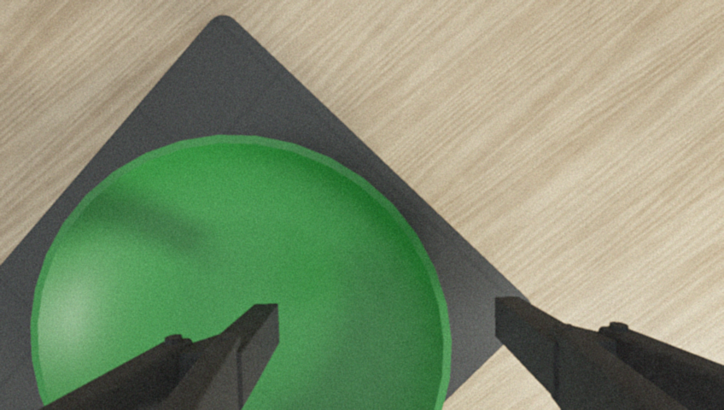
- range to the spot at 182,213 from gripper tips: 10.0 centimeters
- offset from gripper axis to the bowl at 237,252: 6.7 centimeters to the left; 2.3 centimeters up
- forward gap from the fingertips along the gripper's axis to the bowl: 2.5 centimeters
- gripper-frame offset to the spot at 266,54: 5.3 centimeters to the left; 11.3 centimeters up; 2.5 centimeters forward
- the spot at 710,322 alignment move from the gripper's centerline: 15.0 centimeters to the right; 0.9 centimeters down
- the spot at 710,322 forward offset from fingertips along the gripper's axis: 2.3 centimeters
